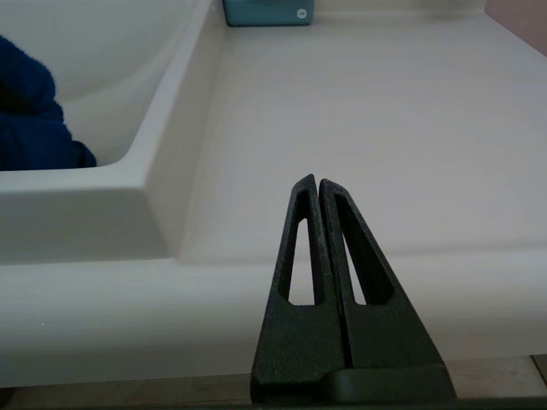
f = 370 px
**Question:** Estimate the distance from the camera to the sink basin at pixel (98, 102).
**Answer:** Approximately 443 millimeters.

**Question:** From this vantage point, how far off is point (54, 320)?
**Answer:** Approximately 186 millimeters.

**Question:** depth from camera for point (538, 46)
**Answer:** Approximately 561 millimeters.

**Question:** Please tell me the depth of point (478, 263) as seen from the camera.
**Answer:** Approximately 193 millimeters.

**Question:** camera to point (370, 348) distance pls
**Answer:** Approximately 68 millimeters.

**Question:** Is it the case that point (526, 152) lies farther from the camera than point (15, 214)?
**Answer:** Yes.

